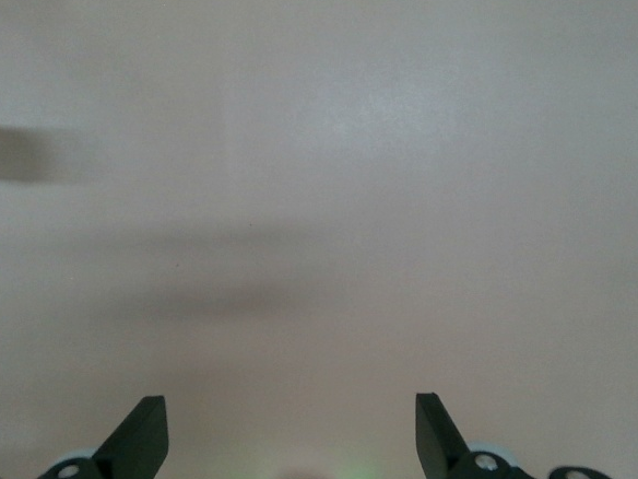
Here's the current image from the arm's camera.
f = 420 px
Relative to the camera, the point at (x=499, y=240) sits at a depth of 64.8 cm.
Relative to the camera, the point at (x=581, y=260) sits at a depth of 65.5 cm.
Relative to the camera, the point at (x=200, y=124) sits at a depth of 61.2 cm.
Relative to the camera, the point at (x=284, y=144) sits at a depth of 61.8 cm.
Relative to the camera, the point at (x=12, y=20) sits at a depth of 58.3 cm.
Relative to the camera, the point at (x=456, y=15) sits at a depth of 59.0 cm.
